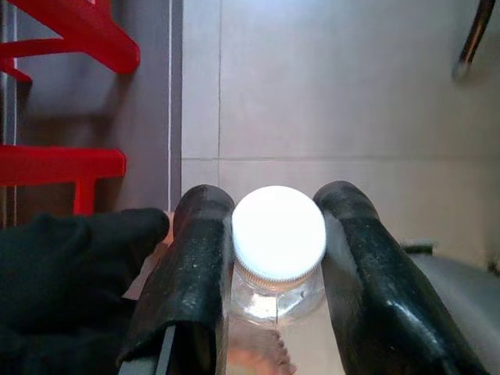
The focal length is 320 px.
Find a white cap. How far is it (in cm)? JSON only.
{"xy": [278, 223], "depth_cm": 8.4}
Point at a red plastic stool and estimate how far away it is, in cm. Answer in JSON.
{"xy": [86, 26], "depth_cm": 60.5}
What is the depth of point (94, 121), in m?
0.774
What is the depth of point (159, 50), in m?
0.744
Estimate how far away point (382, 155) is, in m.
0.656
